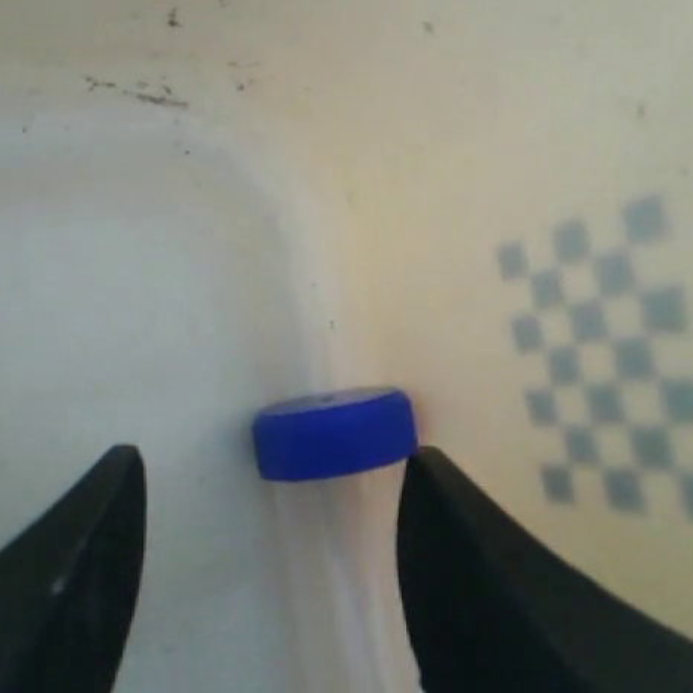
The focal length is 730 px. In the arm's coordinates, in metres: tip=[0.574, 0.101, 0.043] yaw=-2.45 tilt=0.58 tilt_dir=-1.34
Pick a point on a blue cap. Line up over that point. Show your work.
Blue cap: at (353, 430)
Spot straight below the gripper: (226, 480)
Gap right in the picture ≈ 0.020 m
Gap up in the picture ≈ 0.011 m
Picture right, in the arm's axes = (cos(yaw), sin(yaw)) = (cos(-2.45), sin(-2.45)) = (-0.770, -0.638)
Picture up, in the arm's axes = (-sin(yaw), cos(yaw)) = (0.638, -0.770)
Move = gap right · picture right + gap up · picture up = 0.020 · (-0.770, -0.638) + 0.011 · (0.638, -0.770) = (-0.008, -0.021) m
Target = tip + move = (0.574, 0.101) + (-0.008, -0.021) = (0.566, 0.080) m
Length of the move = √((-0.008)² + (-0.021)²) = 0.022 m
Lined up already (within 0.02 m)? 0.022 ≥ 0.02, so no
